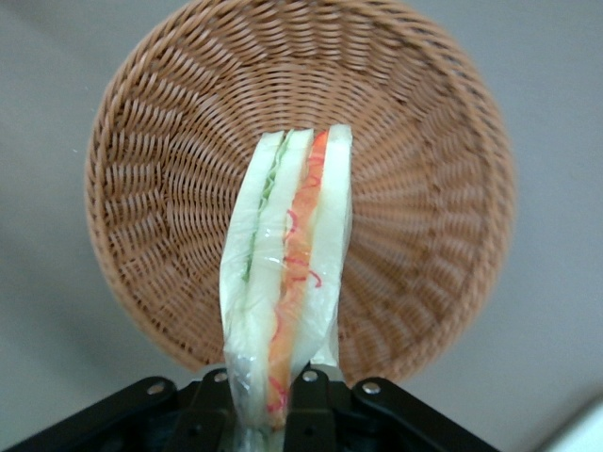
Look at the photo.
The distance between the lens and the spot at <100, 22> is 28.4 cm.
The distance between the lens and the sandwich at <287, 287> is 13.7 cm.
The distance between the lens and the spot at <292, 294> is 13.6 cm.
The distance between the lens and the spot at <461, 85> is 21.7 cm.
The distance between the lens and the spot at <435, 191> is 27.4 cm.
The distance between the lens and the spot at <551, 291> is 29.9 cm.
